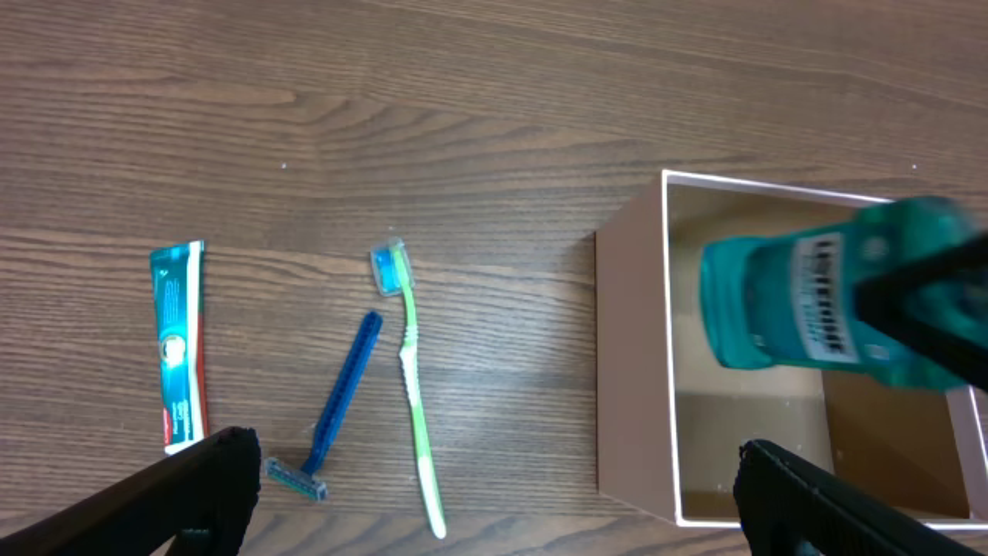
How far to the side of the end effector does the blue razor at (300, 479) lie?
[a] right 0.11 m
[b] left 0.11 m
[b]
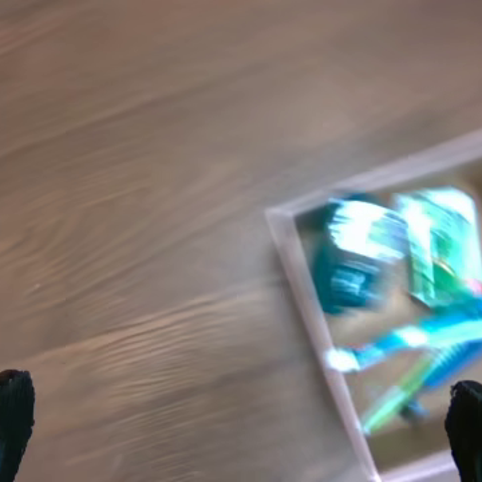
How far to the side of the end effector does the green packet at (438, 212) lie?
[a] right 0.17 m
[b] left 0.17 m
[a]
